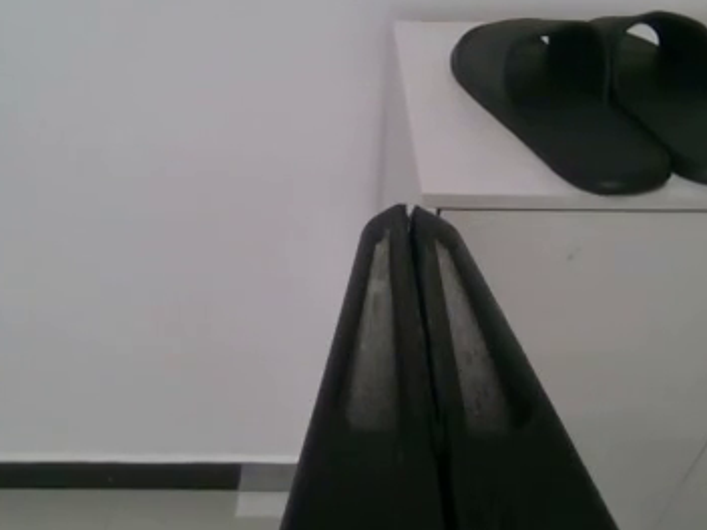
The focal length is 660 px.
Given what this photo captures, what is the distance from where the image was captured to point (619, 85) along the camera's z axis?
0.352 meters

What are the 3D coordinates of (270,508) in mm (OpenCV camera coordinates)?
(-105, 304, 812)

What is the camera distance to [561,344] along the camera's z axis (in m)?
0.353

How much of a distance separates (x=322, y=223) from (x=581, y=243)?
0.995ft

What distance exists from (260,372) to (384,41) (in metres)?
0.377

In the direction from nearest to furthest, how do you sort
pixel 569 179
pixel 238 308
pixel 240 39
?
pixel 569 179 → pixel 240 39 → pixel 238 308

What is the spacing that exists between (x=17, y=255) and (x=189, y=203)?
0.172 metres

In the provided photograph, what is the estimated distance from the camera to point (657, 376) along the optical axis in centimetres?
37.9

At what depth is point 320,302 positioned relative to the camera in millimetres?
631

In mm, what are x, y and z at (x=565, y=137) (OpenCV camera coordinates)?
(101, -61, 311)

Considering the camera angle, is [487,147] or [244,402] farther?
[244,402]

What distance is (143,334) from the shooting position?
2.151 feet

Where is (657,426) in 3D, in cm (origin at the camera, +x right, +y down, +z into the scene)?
(19.4, 10.3, 41.4)

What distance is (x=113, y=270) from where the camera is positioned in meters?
0.602

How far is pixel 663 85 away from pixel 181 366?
20.68 inches

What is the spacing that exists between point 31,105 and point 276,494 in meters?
0.549

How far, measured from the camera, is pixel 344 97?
1.648ft

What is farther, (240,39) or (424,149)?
(240,39)

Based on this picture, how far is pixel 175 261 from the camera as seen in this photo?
0.598m

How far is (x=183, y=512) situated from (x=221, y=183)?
465 millimetres

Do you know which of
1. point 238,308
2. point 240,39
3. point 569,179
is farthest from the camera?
point 238,308

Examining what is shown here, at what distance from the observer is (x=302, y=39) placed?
475 mm
